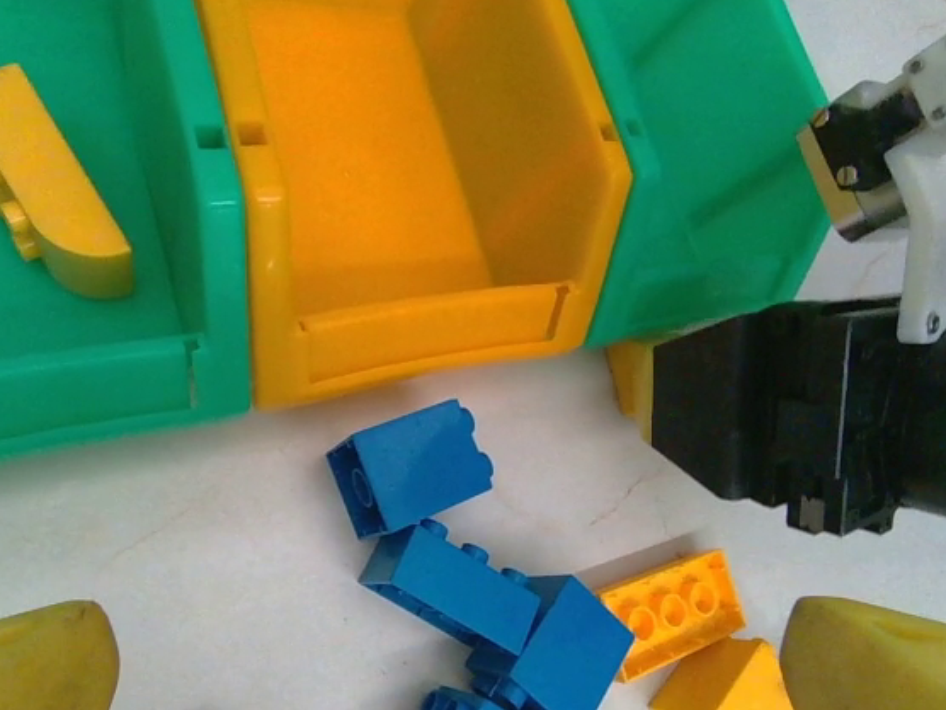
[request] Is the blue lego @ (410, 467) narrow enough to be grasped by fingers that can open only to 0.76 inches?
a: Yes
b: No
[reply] b
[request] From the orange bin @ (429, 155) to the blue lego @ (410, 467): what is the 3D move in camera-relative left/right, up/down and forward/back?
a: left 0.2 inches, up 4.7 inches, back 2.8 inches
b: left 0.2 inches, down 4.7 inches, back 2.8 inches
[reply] b
